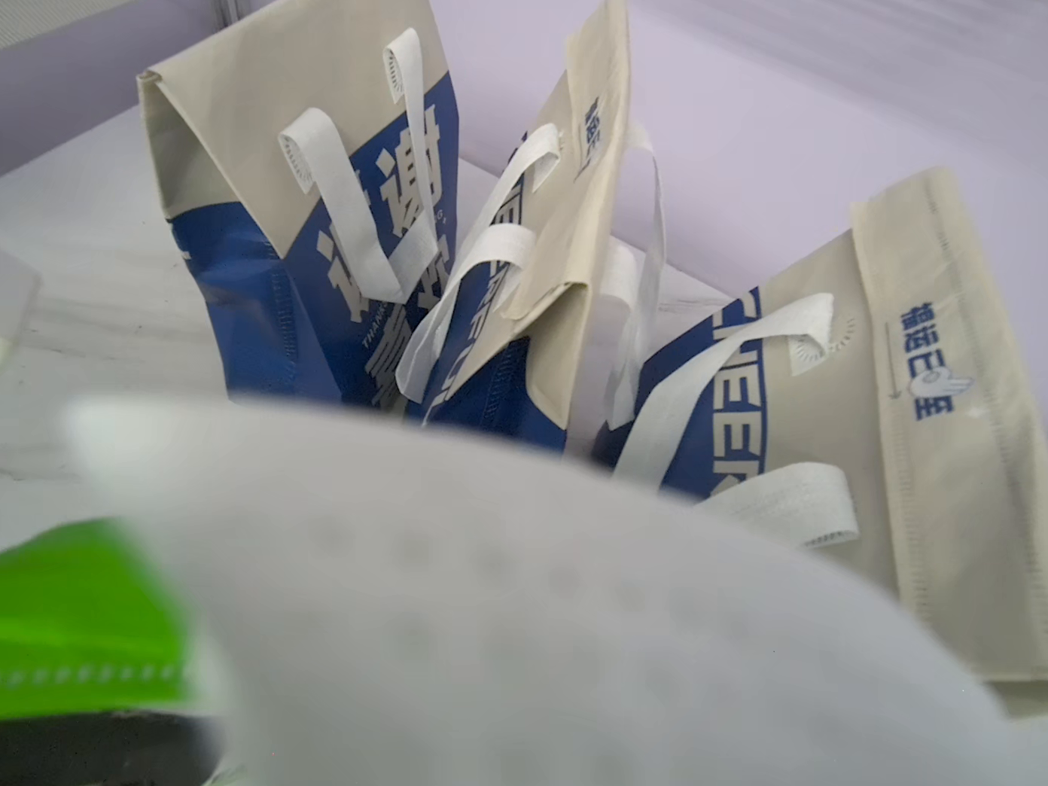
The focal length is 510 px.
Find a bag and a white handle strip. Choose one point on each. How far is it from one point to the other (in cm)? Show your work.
Bag: at (318, 270), depth ≈ 26.3 cm
White handle strip: at (805, 321), depth ≈ 21.6 cm
Gap across the image ≈ 22.3 cm
Depth gap = 26.3 - 21.6 = 4.7 cm
Straight-line distance = √(gap across the image² + depth gap²) = √(22.3² + 4.7²) = 22.8 cm
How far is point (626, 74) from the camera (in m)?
0.212
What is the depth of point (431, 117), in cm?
33.7
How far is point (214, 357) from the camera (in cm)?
41.9
